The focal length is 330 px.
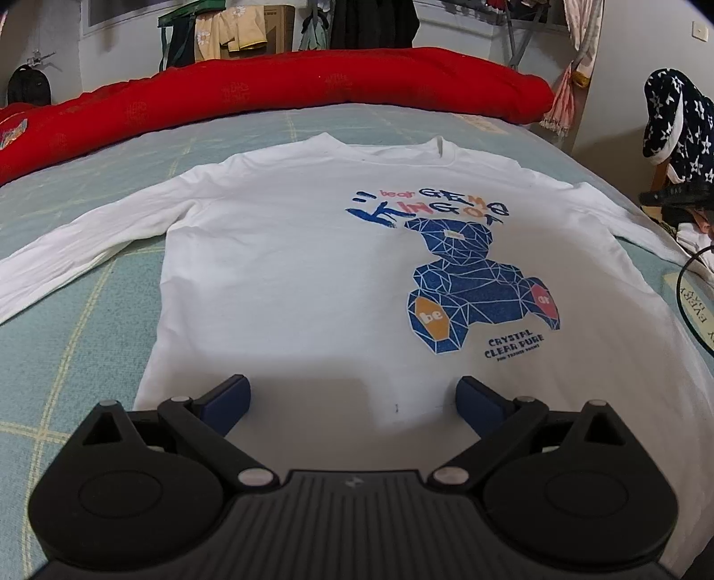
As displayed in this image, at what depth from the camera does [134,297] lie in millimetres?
181

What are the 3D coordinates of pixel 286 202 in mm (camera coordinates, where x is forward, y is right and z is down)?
(262, -56, -82)

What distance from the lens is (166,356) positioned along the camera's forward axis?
0.15 metres

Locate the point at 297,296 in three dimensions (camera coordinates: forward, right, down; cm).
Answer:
(18.7, -3.2, -0.3)

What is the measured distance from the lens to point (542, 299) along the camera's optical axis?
0.648ft

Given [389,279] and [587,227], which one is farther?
[587,227]

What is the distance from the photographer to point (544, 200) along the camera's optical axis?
1.047 feet

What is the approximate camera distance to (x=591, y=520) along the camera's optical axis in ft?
0.13

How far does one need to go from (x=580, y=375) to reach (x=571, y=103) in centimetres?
209.1

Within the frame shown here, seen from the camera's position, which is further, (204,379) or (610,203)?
(610,203)

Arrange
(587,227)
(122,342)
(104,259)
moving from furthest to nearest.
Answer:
(587,227), (104,259), (122,342)

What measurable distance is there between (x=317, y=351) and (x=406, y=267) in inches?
3.30

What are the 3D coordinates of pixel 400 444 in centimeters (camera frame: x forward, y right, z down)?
(13.0, 1.9, 6.0)

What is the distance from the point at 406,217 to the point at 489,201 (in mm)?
102

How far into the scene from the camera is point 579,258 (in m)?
0.24

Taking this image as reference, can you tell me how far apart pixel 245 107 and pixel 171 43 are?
1.41 meters

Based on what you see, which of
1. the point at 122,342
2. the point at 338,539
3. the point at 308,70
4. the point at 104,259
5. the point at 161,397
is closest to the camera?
the point at 338,539

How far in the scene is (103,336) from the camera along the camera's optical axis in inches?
6.21

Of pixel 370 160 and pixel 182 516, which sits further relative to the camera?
pixel 370 160

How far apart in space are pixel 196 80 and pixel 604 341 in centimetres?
73.9

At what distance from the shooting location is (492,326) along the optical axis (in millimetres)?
177

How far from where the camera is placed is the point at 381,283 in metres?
0.20
